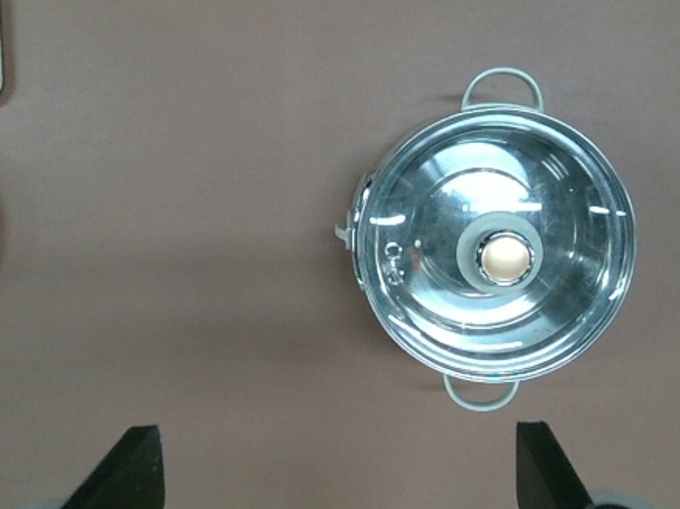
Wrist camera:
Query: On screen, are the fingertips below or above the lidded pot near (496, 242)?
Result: below
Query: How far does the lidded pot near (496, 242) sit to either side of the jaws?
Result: 0.105 m right
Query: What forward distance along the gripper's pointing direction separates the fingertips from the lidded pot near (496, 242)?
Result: roughly 0.308 m
